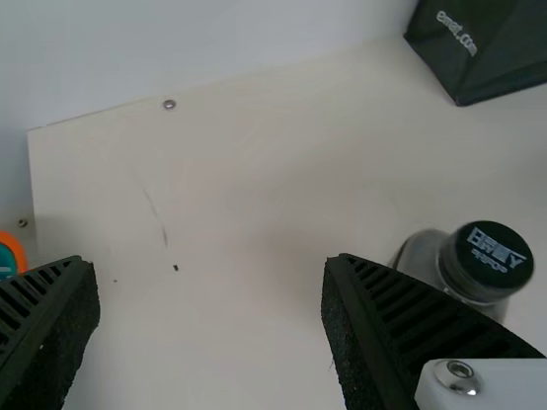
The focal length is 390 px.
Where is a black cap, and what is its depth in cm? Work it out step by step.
Position in the image: (485, 259)
Edge pixels: (449, 285), (520, 238)
Apparent span = √((520 − 449)² + (285 − 238)²) = 85 px
True span ≈ 4.2 cm
Distance = focal length × true span / apparent span = 390 × 4.2 / 85 = 19.3 cm
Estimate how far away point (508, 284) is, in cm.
18.3
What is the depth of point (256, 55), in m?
0.46
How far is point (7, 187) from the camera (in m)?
0.52
